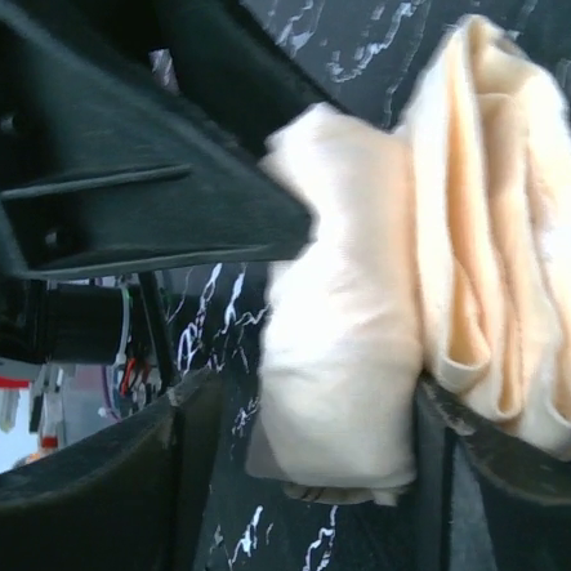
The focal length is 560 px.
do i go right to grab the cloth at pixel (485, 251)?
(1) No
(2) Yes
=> (2) Yes
